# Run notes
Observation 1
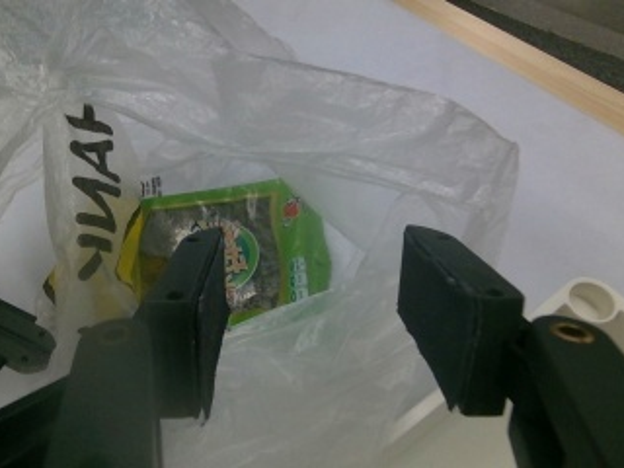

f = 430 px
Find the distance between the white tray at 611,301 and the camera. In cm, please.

The camera is 17.4 centimetres from the white tray at 611,301.

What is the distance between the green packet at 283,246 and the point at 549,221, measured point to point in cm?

Estimated: 17.1 centimetres.

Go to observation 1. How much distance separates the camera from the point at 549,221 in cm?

Roughly 28.5 centimetres.

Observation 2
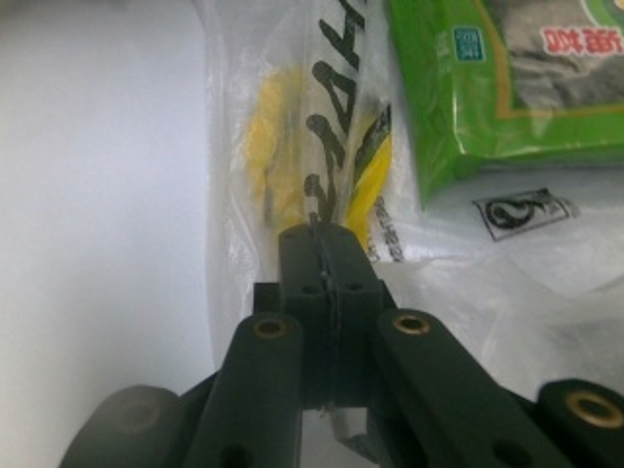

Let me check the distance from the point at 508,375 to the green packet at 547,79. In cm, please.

My estimate is 7.6 centimetres.

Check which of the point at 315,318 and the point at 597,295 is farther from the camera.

The point at 597,295 is further away.

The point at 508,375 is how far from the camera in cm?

About 9.1 centimetres.

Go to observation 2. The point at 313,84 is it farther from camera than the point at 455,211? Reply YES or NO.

YES.

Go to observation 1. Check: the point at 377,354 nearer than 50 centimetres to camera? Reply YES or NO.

YES.

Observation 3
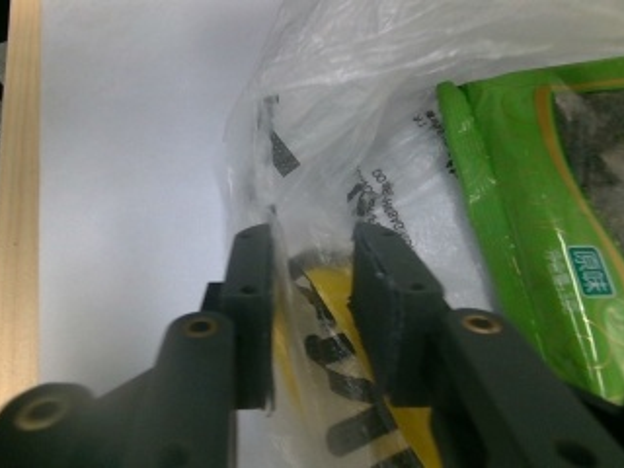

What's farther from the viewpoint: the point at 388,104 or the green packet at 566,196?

My answer is the point at 388,104.

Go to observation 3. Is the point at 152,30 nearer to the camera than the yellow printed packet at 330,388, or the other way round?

The yellow printed packet at 330,388, by the look of it.

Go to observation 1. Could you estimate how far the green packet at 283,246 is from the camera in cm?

Close to 26.2 centimetres.

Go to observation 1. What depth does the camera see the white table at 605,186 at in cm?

The camera is 29.5 centimetres from the white table at 605,186.

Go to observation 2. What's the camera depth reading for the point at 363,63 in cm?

It's 12.8 centimetres away.

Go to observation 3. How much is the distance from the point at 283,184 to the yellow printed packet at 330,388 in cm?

~6.2 centimetres

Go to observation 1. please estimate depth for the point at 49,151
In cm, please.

About 18.5 centimetres.

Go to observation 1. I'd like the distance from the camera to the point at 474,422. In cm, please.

The point at 474,422 sits about 22.3 centimetres away.

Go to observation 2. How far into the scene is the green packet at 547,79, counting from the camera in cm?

The camera is 11.4 centimetres from the green packet at 547,79.

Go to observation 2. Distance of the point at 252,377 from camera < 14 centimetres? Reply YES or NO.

YES.

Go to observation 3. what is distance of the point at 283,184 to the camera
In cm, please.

About 12.7 centimetres from the camera.

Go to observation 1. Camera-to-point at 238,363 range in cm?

Close to 23.6 centimetres.

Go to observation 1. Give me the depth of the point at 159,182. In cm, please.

It's about 31.6 centimetres away.

